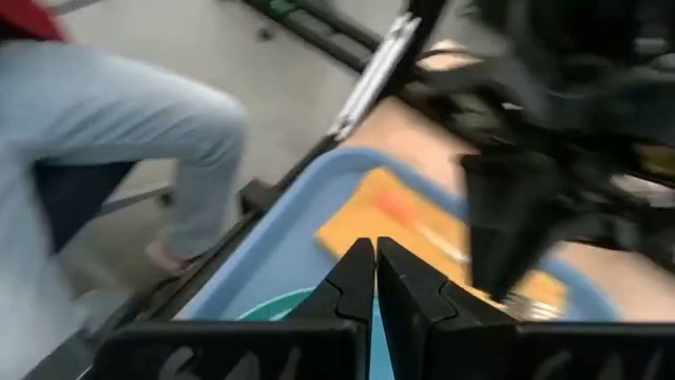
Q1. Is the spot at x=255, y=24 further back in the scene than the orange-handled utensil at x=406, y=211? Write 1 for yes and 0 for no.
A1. 1

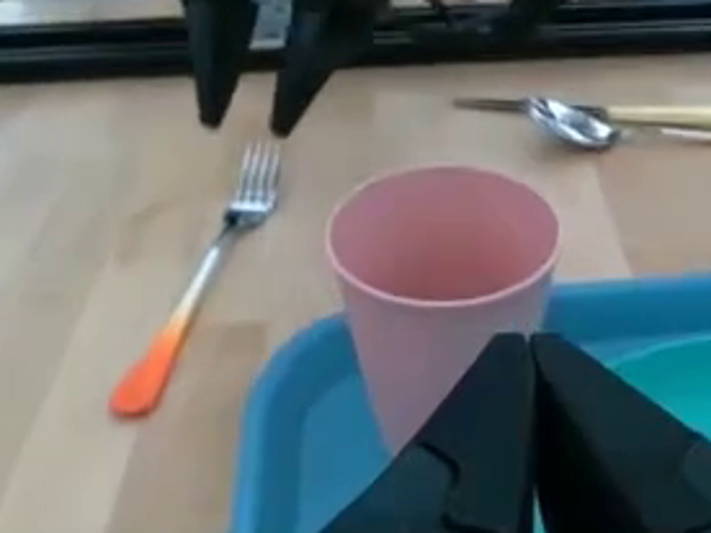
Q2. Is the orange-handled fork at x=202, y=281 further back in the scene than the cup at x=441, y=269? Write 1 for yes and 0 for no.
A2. 1

